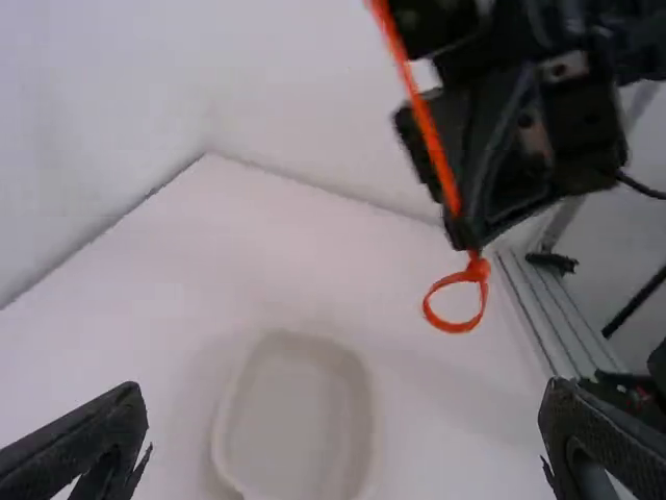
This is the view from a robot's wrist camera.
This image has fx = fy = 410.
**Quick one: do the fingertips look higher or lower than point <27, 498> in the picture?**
The fingertips are higher in the picture.

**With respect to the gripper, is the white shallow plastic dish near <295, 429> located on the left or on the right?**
Left, I think.

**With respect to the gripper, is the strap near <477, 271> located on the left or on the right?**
Right, I think.

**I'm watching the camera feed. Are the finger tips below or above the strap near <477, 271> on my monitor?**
In the image, the finger tips are below the strap near <477, 271>.

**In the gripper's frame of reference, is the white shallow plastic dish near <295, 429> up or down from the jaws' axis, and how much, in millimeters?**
Move the gripper 256mm down.

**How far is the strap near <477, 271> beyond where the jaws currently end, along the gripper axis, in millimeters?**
The strap near <477, 271> is 68mm ahead.

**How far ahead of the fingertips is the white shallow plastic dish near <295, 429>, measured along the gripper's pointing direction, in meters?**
I'd say 0.210m.

